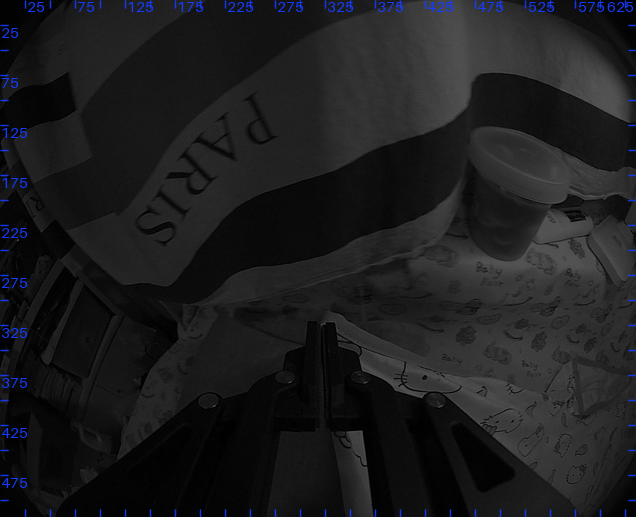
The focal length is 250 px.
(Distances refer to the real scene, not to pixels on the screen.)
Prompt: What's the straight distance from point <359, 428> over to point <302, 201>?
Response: 14.0 cm or so.

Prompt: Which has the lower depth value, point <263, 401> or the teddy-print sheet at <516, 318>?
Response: That would be point <263, 401>.

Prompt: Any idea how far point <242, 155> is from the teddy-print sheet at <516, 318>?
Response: Looks like 35.4 cm.

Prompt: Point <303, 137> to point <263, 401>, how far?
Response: It's about 13.5 cm.

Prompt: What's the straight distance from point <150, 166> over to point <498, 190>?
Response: Somewhere around 25.8 cm.

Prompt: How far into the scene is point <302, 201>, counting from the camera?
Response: About 16.5 cm from the camera.

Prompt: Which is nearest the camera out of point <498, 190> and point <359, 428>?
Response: Point <359, 428>, I think.

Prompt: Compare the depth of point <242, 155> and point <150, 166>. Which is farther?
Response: Point <242, 155> is farther.

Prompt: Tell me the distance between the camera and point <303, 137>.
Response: Close to 13.1 cm.

